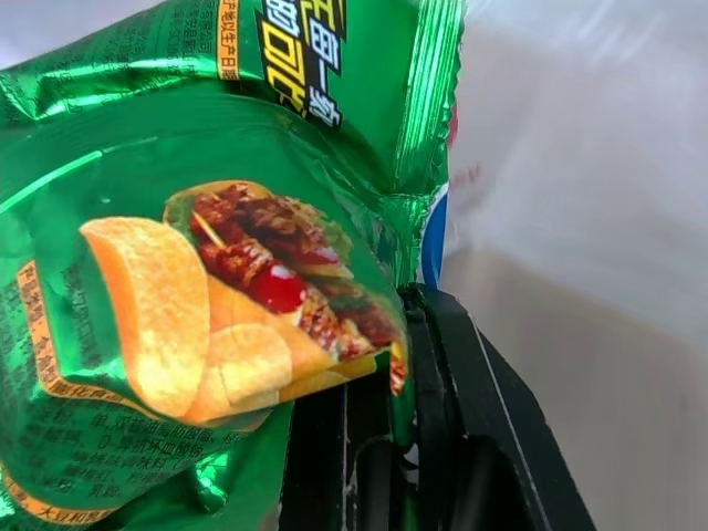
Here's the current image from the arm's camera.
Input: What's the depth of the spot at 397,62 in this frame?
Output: About 88 millimeters from the camera.
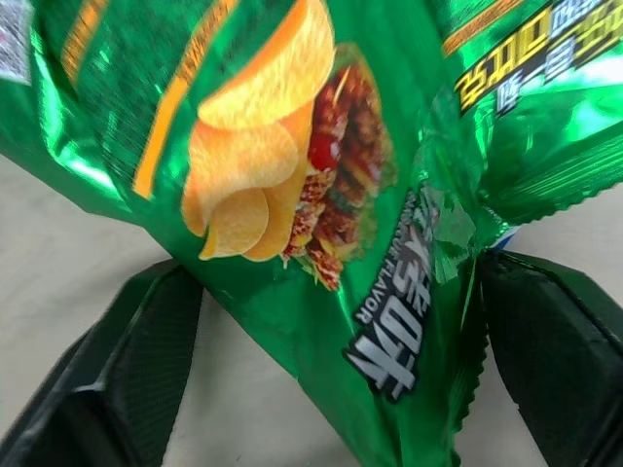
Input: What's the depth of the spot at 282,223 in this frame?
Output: About 69 millimeters from the camera.
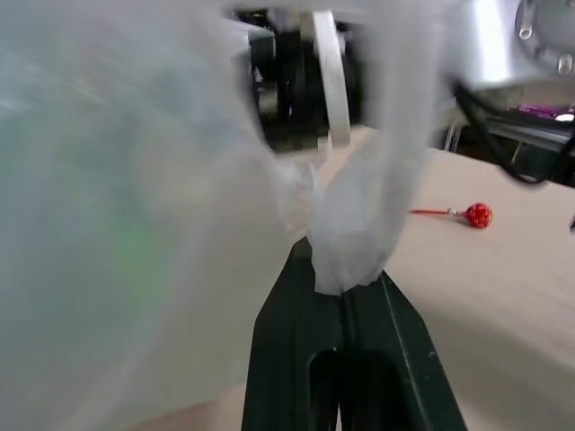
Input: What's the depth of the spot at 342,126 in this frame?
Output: About 145 millimeters from the camera.
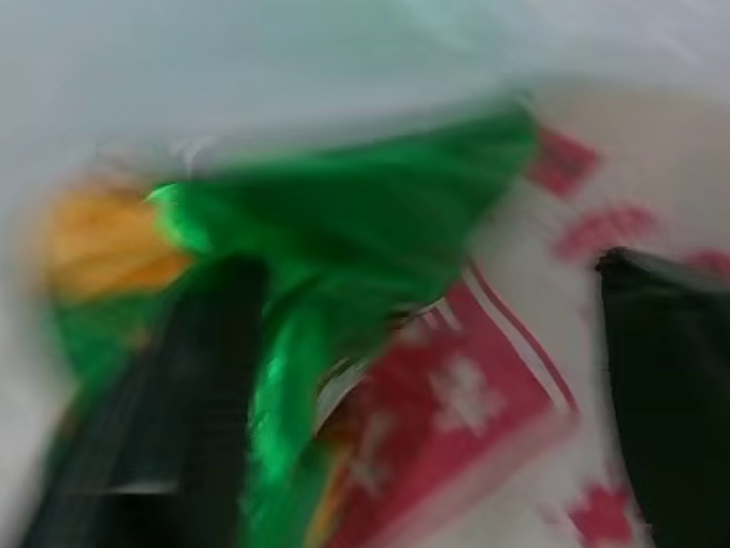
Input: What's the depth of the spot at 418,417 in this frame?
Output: About 169 millimeters from the camera.
